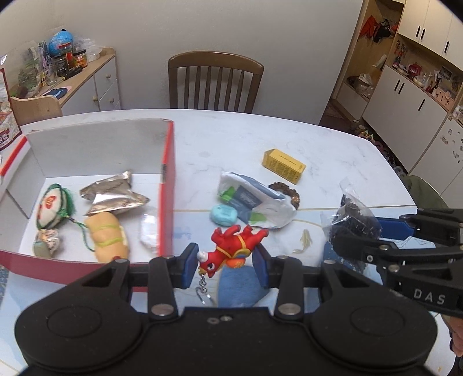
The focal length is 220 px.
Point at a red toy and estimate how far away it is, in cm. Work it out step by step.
Pixel: (231, 249)
Edges: (212, 234), (245, 261)
Size in the image = √((245 - 212)² + (261 - 234)²) = 43 px
Physical size ≈ 2.9 cm
Distance from the camera = focal length × physical size / size in the image = 220 × 2.9 / 43 = 14.8 cm
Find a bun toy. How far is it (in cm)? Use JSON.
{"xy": [106, 236], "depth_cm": 22.5}
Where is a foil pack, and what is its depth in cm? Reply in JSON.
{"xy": [113, 197], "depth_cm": 26.6}
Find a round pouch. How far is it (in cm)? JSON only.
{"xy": [50, 207], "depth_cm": 23.2}
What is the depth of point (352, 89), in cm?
225.6
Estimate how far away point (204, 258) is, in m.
0.14
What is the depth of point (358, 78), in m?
2.10
